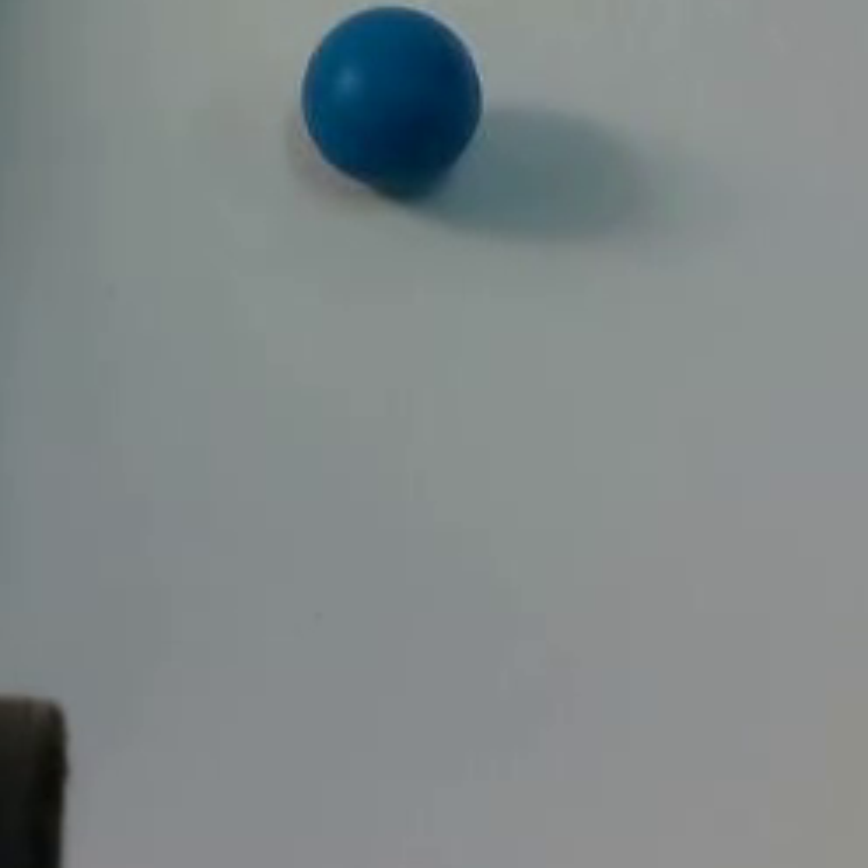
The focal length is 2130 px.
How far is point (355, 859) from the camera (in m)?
0.400
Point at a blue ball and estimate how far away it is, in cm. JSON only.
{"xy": [390, 89], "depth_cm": 48.2}
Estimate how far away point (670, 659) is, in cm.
42.7
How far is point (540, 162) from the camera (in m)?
0.511
